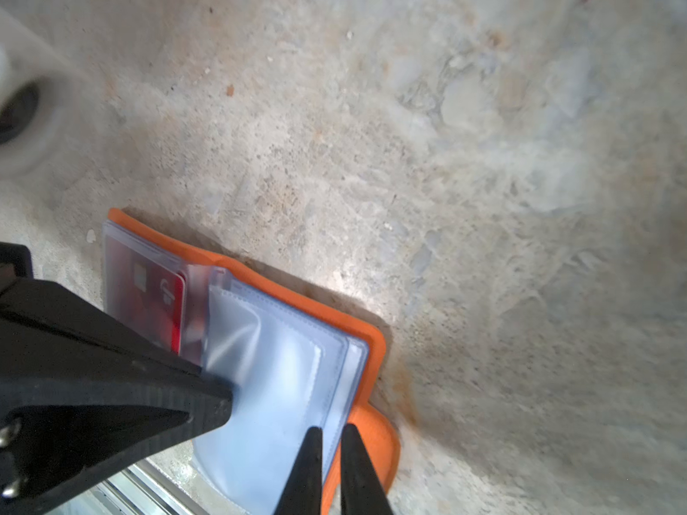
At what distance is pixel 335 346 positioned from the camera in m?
0.101

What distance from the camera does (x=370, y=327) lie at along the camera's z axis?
103mm

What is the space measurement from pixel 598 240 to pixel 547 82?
0.040 metres

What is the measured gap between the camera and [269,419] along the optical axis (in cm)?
11.0

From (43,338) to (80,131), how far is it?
11.1cm

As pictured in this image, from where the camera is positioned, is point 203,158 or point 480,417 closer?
point 480,417

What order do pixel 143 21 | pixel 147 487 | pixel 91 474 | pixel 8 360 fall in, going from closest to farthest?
pixel 8 360, pixel 91 474, pixel 143 21, pixel 147 487

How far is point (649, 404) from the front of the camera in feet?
0.266

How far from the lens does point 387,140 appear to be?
93mm

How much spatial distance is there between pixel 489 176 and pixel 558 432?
0.076 m

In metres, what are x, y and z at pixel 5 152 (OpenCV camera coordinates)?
(-0.085, -0.025, 0.070)

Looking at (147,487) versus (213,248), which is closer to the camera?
(213,248)

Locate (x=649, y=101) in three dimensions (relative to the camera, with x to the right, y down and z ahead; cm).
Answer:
(6.9, -3.3, 7.3)

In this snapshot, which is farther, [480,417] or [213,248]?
[213,248]

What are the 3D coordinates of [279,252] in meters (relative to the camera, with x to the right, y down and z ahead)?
(-0.026, -0.001, 0.113)

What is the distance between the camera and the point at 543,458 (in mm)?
92

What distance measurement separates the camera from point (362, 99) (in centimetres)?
9.4

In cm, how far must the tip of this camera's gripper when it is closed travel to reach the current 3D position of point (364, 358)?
2.8

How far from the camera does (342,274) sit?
10.5 cm

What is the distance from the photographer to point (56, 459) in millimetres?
89

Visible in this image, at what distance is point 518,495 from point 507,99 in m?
0.117

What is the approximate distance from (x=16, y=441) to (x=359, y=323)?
109 millimetres

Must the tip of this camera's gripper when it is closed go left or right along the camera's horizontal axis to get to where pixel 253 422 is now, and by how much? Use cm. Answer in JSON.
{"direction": "left", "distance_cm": 3.0}

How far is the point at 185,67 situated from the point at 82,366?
0.106 metres

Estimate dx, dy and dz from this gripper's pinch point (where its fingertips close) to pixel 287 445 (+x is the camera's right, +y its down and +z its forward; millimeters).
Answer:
(-15, 12, 17)

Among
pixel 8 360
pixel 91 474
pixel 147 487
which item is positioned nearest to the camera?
pixel 8 360

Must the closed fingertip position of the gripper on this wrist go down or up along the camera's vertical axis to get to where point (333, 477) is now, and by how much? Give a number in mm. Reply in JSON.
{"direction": "down", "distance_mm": 23}
